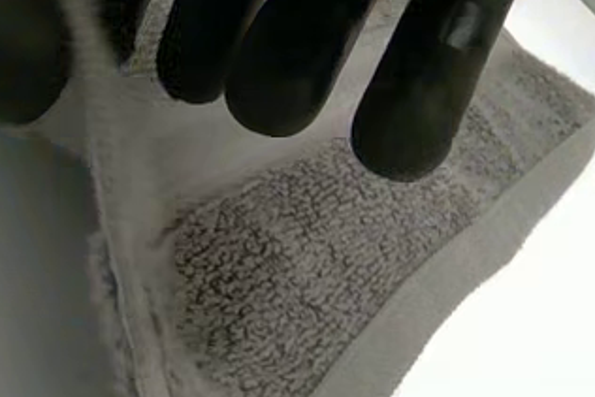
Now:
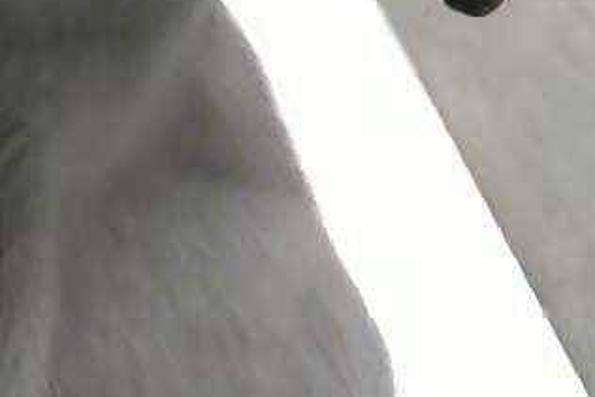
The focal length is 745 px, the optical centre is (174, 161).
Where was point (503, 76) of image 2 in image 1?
out of view
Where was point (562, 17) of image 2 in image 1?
out of view
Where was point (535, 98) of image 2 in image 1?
out of view
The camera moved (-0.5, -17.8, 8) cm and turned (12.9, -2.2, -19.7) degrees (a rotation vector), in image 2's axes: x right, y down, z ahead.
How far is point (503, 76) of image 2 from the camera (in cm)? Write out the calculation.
In image 1: out of view, so can't triangulate
Estimated depth ≈ 65.2 cm
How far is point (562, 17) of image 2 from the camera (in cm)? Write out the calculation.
In image 1: out of view, so can't triangulate
Estimated depth ≈ 62.5 cm
